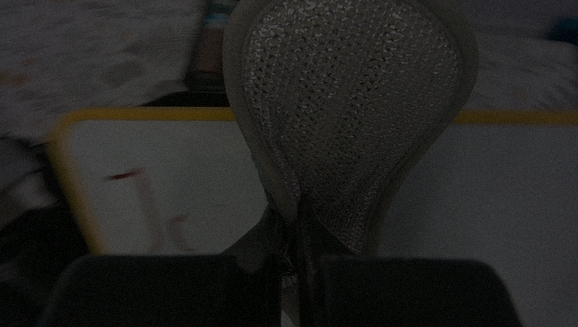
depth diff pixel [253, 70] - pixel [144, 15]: -41 centimeters
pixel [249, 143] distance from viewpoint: 11 centimeters
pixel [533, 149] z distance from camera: 12 centimeters
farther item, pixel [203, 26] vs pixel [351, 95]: pixel [203, 26]
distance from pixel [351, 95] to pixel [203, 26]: 37 centimeters
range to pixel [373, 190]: 13 centimeters
